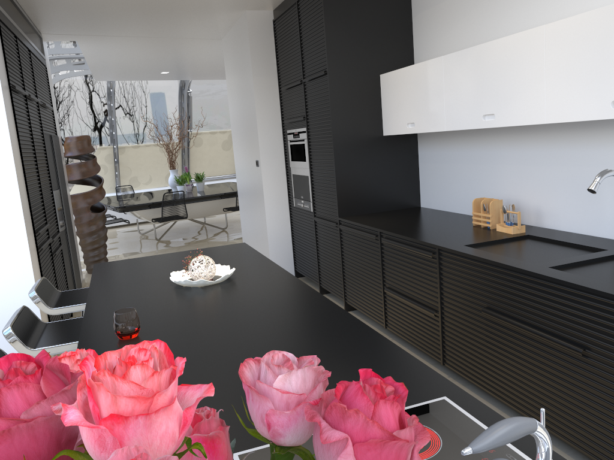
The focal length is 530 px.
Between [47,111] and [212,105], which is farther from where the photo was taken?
[212,105]

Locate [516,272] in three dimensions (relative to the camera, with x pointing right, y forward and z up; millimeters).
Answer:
(1012, 2568, -207)

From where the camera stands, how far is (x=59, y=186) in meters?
5.48

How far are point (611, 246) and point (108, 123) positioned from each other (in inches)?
414

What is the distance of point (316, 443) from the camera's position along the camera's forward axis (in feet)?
0.94

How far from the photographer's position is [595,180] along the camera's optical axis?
2.57 m

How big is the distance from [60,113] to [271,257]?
279 inches

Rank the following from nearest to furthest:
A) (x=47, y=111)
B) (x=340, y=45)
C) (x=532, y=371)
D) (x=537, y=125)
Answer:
(x=532, y=371)
(x=537, y=125)
(x=340, y=45)
(x=47, y=111)

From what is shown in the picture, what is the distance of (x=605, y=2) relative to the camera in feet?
9.27

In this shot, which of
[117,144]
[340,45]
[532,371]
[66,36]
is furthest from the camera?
[117,144]

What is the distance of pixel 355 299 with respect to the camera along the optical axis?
449 centimetres

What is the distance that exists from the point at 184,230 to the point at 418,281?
7.55m

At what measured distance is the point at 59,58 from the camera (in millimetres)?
8976

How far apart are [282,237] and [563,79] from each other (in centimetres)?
368

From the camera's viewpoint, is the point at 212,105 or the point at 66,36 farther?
the point at 212,105

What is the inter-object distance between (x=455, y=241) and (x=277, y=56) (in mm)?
3257

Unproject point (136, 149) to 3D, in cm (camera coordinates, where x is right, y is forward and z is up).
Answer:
(-375, 1170, 177)

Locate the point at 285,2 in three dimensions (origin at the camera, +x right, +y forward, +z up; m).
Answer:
(-0.21, 5.18, 2.22)

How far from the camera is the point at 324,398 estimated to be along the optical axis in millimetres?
305

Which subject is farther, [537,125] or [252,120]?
[252,120]

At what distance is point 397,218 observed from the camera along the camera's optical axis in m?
4.27

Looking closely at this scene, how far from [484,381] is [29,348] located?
2.29 metres

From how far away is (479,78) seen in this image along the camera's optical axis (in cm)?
334
